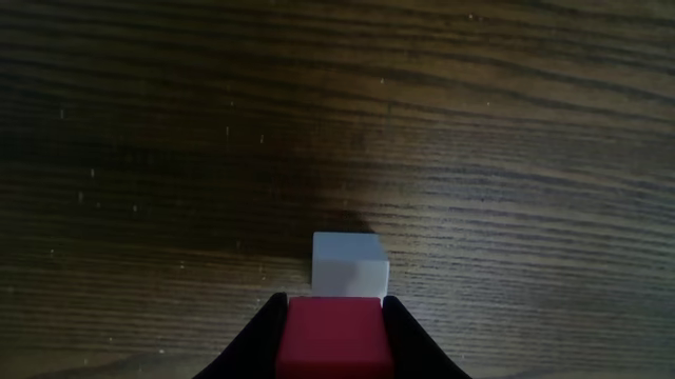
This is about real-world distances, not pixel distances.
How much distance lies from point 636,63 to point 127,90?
0.190 meters

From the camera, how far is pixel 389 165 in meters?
0.133

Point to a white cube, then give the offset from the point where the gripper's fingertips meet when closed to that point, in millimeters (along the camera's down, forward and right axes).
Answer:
(350, 265), offset (-11, 16, 7)

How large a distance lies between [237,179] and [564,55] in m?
0.132

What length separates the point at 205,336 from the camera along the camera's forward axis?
14.6 centimetres

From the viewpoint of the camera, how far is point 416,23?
0.122 meters

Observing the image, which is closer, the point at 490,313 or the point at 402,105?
the point at 402,105

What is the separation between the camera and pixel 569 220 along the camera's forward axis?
0.142 m

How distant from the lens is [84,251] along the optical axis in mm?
135

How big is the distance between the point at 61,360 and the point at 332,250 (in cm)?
13.0

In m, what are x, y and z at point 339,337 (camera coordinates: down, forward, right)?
(0.033, 0.077, 0.002)

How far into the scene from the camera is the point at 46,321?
0.463 ft

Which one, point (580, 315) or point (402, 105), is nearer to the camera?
point (402, 105)

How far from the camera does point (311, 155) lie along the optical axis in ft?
0.430

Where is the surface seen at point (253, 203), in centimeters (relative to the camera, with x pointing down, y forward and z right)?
(0.5, 13.4, -3.0)

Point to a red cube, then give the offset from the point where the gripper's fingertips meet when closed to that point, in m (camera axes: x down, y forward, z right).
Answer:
(334, 339), offset (-0.002, -0.020, 0.001)

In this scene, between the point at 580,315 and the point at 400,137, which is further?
the point at 580,315

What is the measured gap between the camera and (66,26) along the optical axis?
0.118 m

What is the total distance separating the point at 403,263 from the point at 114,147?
4.79 inches
